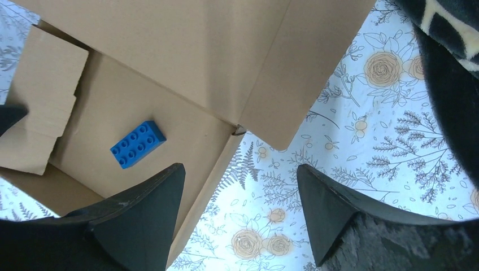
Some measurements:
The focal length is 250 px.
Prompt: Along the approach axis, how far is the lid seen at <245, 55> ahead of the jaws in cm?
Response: 10.2 cm

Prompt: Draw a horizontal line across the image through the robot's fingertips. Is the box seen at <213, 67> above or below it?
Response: above

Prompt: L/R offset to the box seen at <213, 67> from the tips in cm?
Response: 2.4 cm left

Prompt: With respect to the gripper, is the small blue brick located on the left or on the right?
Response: left

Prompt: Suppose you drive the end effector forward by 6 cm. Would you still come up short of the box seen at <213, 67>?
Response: yes

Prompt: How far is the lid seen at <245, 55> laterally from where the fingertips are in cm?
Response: 0.4 cm right

